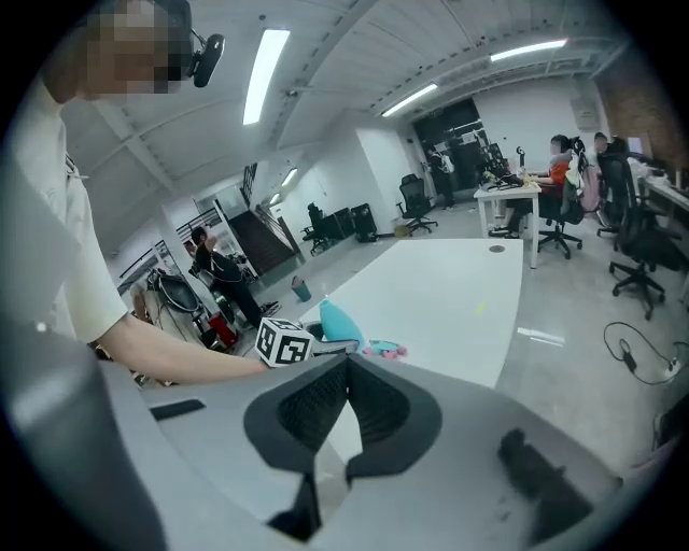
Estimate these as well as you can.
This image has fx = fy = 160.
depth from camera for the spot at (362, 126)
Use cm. 263.7 centimetres, roughly.
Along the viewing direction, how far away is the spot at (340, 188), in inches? About 148.5 inches.
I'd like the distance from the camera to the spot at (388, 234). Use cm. Depth: 363.6 centimetres.
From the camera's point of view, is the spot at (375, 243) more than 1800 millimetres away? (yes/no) yes
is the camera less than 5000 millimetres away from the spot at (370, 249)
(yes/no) yes
